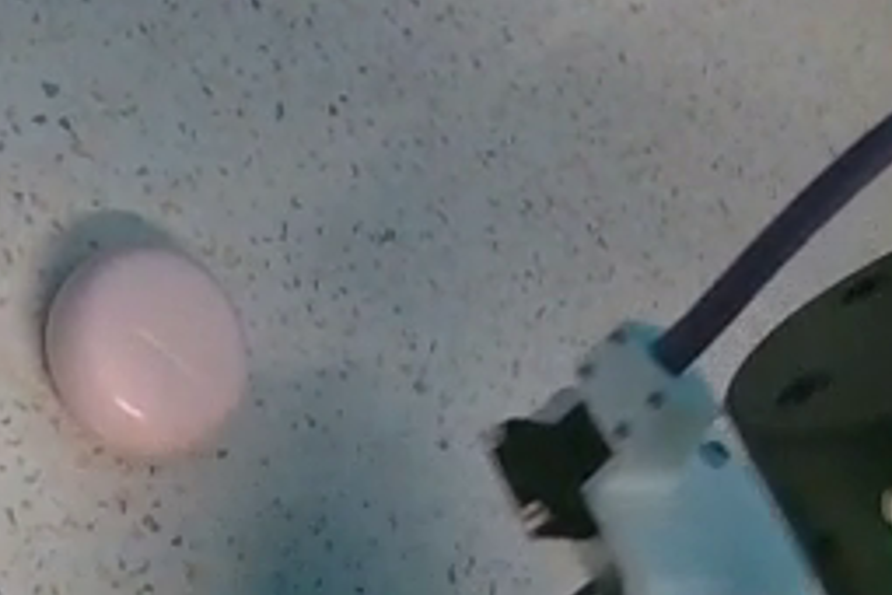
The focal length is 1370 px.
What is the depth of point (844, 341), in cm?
17.0
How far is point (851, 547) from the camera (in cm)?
15.5
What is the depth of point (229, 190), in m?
0.354
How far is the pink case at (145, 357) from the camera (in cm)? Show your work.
Physical size ≈ 4.7 cm
Opposite edges: (145, 246), (145, 456)
Apparent size = 456 − 246 = 210 px
Distance = focal length × physical size / apparent size = 1370 × 4.7 / 210 = 30.7 cm
